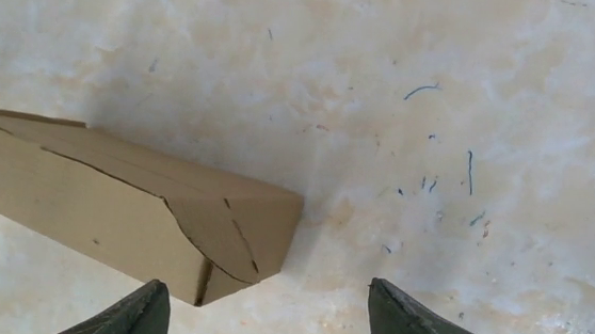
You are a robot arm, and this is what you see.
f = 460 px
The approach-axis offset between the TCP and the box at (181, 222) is 24 mm.
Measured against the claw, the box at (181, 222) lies left.
